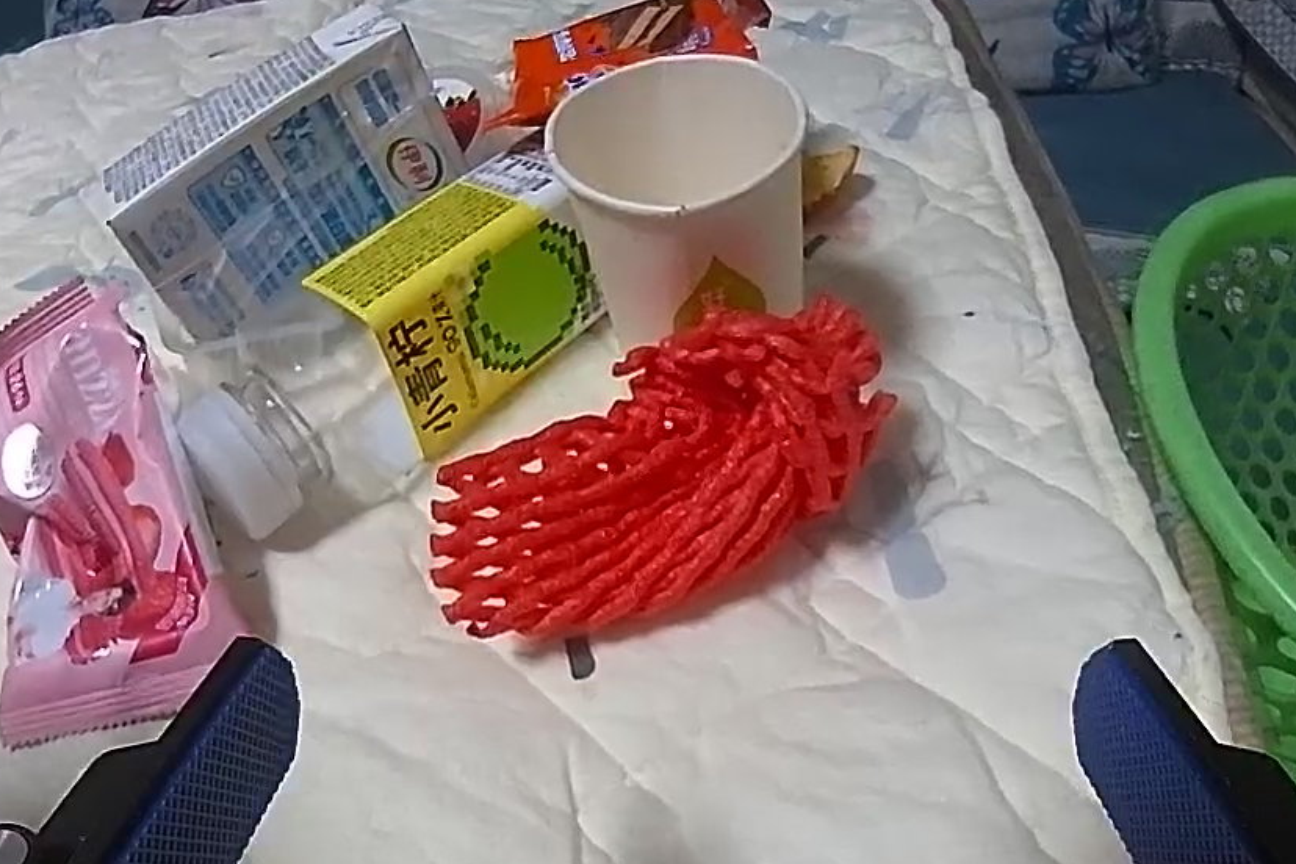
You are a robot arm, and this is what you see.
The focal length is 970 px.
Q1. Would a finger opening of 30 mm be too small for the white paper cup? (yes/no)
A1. yes

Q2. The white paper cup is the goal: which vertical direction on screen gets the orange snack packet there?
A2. down

